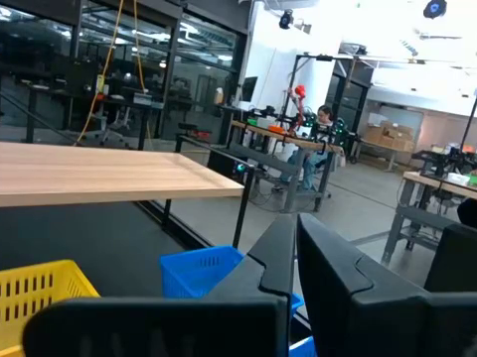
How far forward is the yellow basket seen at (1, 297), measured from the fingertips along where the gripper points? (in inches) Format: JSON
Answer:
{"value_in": 6.2}
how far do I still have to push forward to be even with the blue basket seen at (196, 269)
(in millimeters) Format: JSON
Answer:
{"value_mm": 275}
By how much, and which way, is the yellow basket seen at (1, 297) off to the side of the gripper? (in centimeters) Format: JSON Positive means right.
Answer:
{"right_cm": -27.4}
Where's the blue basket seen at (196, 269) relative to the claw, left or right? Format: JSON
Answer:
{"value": "left"}
